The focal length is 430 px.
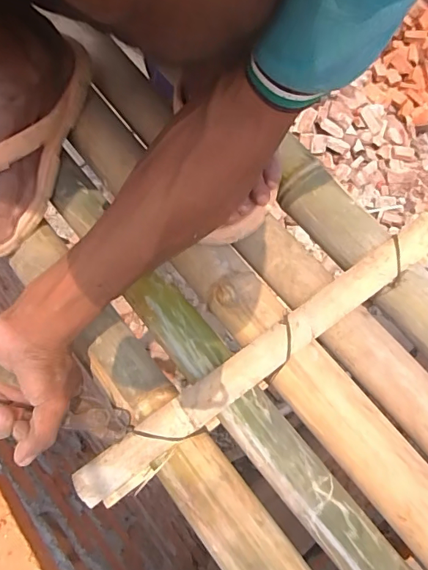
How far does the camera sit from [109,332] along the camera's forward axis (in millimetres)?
439

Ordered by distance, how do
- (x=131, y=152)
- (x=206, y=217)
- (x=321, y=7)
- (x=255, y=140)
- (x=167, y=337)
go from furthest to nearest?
(x=131, y=152) > (x=167, y=337) > (x=206, y=217) > (x=255, y=140) > (x=321, y=7)

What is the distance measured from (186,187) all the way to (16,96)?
22.6 cm

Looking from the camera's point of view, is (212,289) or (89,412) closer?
(89,412)

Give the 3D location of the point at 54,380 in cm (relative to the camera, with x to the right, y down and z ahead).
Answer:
(-13.0, 7.9, 35.4)

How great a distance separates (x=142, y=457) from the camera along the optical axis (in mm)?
382

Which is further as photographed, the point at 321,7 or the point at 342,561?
the point at 342,561

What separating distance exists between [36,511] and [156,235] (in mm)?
384

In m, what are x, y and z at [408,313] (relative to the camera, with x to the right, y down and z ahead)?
(0.199, 0.030, 0.426)

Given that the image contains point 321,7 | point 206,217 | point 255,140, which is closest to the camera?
point 321,7

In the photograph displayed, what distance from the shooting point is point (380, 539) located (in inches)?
14.04

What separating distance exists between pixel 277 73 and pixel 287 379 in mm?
262

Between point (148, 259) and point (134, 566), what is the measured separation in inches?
22.00

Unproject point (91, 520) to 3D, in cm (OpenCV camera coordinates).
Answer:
(-18.5, 35.7, 62.7)

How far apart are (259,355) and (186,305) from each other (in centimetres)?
9.8

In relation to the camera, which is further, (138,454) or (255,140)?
(138,454)

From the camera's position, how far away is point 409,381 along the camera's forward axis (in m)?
0.40

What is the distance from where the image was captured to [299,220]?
0.48 metres

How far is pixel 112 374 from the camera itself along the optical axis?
420 millimetres

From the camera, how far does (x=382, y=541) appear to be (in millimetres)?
355

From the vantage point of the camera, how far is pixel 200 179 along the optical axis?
0.33 metres

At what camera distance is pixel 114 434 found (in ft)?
1.27

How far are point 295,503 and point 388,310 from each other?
0.716ft
